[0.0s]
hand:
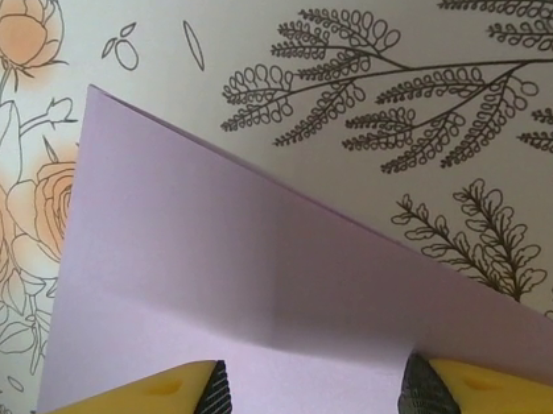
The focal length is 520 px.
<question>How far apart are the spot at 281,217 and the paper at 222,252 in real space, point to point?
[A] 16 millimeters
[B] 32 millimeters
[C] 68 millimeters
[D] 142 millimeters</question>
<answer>[A] 16 millimeters</answer>
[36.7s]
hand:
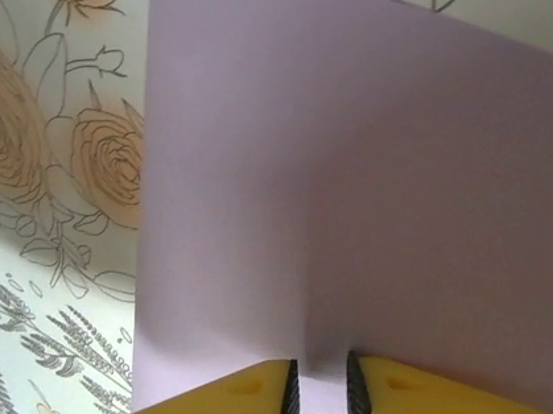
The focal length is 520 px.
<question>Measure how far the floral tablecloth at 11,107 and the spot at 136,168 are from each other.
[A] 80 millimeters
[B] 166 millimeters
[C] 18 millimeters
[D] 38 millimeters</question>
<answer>[D] 38 millimeters</answer>
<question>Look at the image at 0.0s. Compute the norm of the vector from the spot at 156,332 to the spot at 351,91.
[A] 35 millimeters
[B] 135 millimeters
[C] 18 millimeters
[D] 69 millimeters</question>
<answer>[D] 69 millimeters</answer>
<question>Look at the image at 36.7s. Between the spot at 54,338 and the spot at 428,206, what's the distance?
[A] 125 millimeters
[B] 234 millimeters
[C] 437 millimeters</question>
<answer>[A] 125 millimeters</answer>
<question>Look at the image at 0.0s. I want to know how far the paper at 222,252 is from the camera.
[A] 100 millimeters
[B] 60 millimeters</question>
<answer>[A] 100 millimeters</answer>
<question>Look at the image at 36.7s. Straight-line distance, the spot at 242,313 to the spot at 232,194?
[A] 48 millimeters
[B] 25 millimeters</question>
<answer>[B] 25 millimeters</answer>
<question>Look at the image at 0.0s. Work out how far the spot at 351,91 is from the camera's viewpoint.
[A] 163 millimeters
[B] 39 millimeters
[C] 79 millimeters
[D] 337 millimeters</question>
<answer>[C] 79 millimeters</answer>
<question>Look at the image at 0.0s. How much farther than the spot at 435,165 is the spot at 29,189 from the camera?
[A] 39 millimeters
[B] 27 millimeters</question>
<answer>[A] 39 millimeters</answer>
